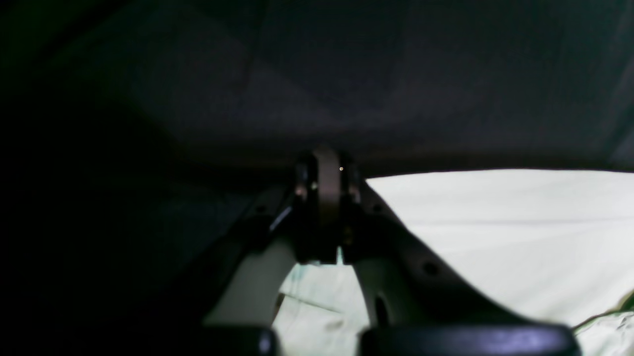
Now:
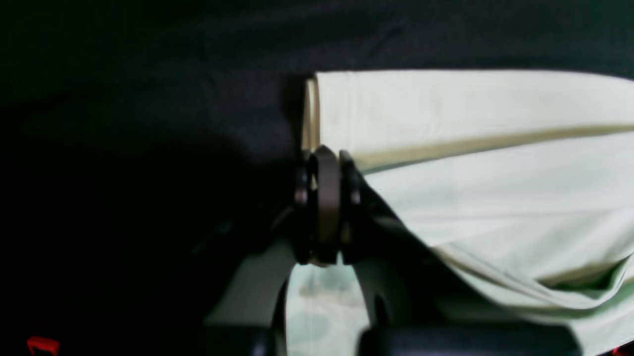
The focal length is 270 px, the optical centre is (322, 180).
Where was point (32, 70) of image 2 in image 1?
[88, 164]
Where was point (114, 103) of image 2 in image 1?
[151, 199]
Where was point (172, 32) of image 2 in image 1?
[212, 159]
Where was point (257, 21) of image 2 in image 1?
[276, 163]
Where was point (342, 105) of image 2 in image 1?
hidden
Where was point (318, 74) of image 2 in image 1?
hidden
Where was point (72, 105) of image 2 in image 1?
[114, 195]
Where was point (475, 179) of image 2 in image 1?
hidden
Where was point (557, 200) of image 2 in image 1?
hidden
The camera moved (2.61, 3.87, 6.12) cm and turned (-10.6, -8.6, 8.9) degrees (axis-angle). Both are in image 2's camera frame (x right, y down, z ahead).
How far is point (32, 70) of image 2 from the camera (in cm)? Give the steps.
Match in image 1: (88, 164)
Lens distortion: too large to triangulate
Estimated depth ≈ 15.3 cm
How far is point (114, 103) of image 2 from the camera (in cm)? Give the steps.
Match in image 1: (151, 199)
Lens distortion: small
Without the rotation = (151, 199) rotated by (10.6, 8.6, -8.9) degrees = (204, 171)
Disparity in x = 204 − 114 = 90 px
Pixels from centre = 204 − 322 = -118 px
Depth = (focal length × move right − pixels from centre × move ahead) / disparity = (270 × 2.61 − (-118) × 6.12) / 90 = (704.7 − (-722.16)) / 90 = 1426.86 / 90 = 15.9 cm
